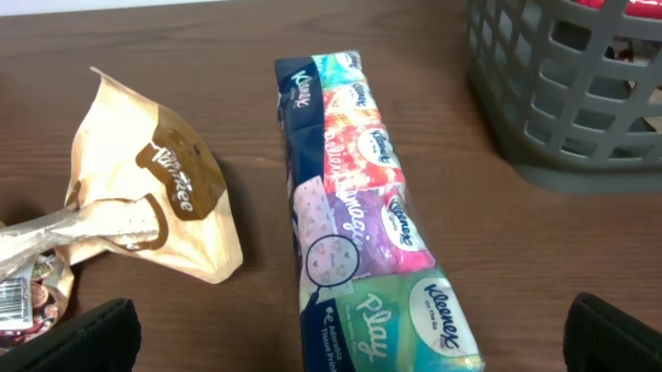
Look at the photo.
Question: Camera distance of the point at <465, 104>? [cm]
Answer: 37.1 cm

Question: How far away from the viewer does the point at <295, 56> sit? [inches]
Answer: 17.7 in

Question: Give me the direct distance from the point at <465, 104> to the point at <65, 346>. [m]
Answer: 0.364 m

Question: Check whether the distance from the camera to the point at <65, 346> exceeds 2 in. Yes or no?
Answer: Yes

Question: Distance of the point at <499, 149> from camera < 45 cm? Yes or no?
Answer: Yes

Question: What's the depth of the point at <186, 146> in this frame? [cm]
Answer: 24.7 cm

